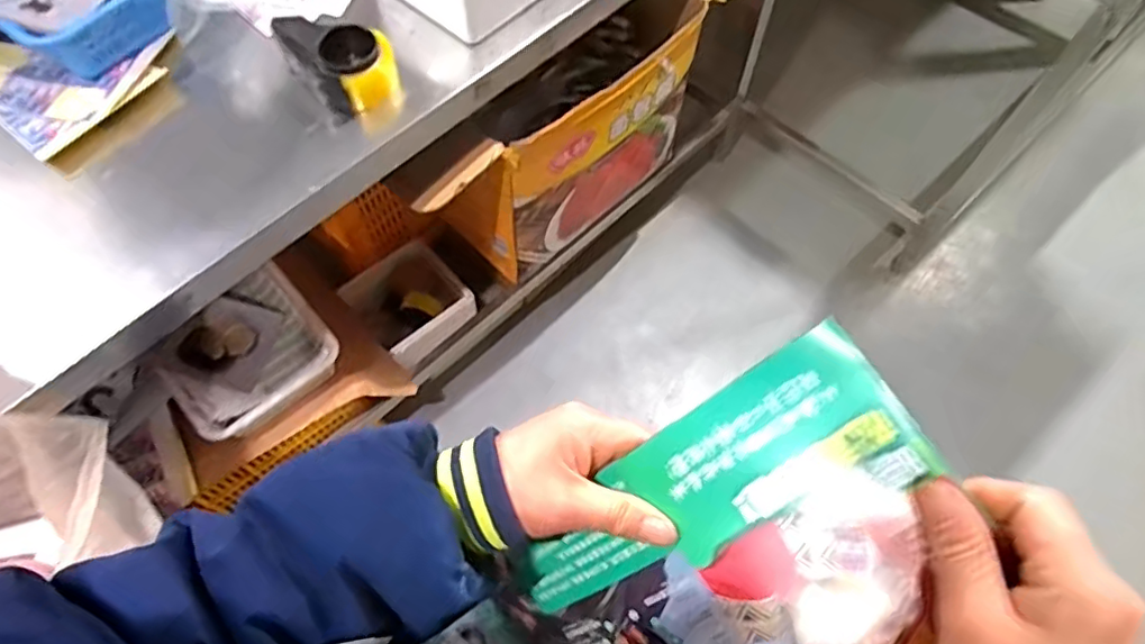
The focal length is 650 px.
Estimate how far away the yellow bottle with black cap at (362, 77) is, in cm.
85.9
